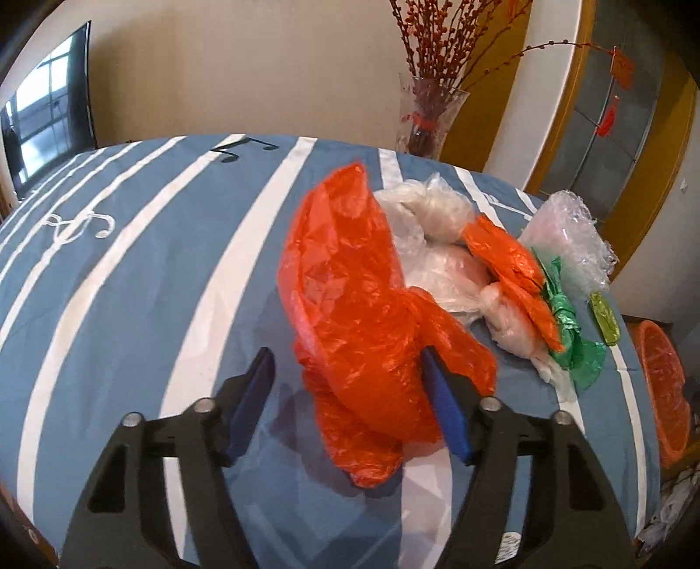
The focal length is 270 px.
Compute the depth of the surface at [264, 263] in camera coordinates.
18.9cm
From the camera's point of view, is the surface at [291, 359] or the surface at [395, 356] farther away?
the surface at [291, 359]
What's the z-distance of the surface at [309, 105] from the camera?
65.0cm
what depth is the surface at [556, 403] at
14.0cm
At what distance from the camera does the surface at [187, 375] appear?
12.4cm
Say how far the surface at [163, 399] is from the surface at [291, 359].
7.9cm
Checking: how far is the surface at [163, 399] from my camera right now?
11.1cm
